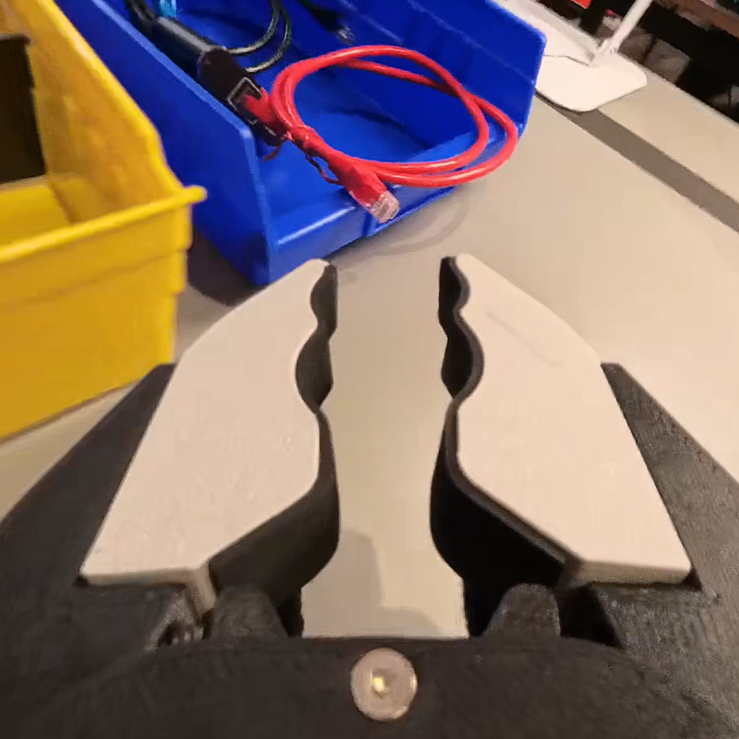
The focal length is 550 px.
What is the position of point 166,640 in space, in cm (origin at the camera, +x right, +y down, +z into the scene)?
(-2.1, 2.8, 6.4)

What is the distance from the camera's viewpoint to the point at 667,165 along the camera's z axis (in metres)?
0.440

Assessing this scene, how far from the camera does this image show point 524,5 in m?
0.559

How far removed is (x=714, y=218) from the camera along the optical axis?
1.345 feet

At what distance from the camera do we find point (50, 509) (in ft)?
0.245

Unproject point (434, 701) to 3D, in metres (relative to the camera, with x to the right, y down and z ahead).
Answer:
(0.006, 0.029, 0.053)

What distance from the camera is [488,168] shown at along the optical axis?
0.281 m

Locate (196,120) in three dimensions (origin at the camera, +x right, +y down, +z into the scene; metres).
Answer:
(-0.068, -0.100, 0.211)

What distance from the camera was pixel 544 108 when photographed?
17.75 inches

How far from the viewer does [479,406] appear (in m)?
0.086

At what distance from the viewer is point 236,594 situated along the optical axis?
6.4 cm

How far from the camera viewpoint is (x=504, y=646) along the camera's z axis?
5.6 cm
